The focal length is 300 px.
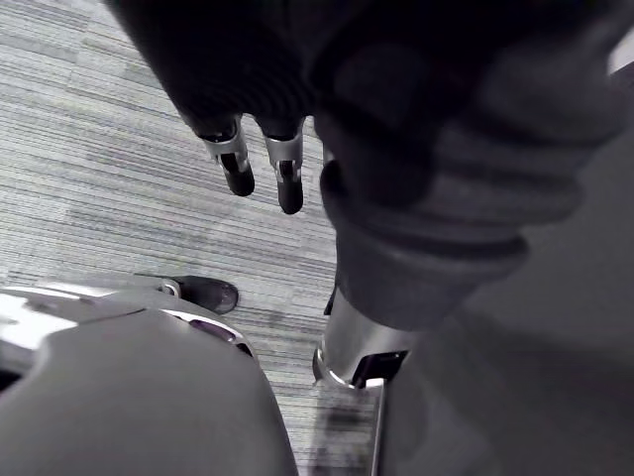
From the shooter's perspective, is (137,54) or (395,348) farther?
(137,54)

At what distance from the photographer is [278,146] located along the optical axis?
150 millimetres

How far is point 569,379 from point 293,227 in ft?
1.568

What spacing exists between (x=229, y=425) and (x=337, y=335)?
4.6cm

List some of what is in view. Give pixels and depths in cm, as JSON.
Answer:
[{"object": "floor", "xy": [100, 149], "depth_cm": 51.5}]

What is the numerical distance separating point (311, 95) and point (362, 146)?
0.069 ft

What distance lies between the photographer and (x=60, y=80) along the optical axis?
0.504m

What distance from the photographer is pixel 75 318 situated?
111 mm

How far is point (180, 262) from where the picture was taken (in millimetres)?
537

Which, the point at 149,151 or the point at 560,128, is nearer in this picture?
the point at 560,128

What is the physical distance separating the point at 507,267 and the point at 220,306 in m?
0.527

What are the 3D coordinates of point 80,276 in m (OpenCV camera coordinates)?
(-0.404, 0.040, 0.492)

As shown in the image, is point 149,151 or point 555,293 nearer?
point 555,293

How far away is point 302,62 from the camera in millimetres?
64

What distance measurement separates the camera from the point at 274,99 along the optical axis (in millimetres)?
79

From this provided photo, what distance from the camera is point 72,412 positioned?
0.313ft

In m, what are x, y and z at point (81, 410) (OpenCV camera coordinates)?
(-0.080, 0.051, 0.097)

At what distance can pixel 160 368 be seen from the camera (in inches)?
3.94
